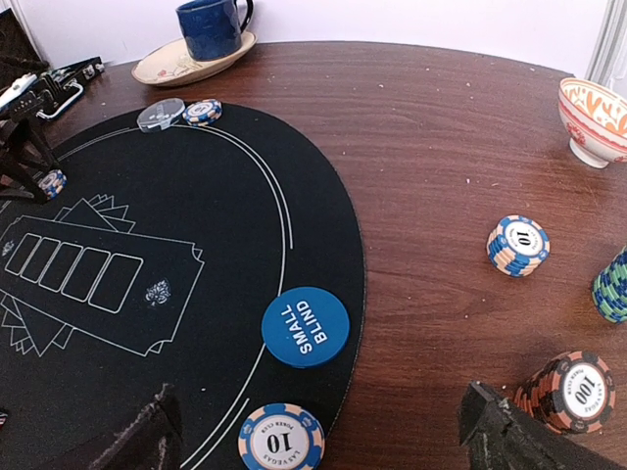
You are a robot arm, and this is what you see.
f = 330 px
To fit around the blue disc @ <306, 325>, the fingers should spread forty-eight millimetres.
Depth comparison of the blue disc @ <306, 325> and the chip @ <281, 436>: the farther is the blue disc.
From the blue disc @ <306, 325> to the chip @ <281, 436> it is sixty-two millimetres.
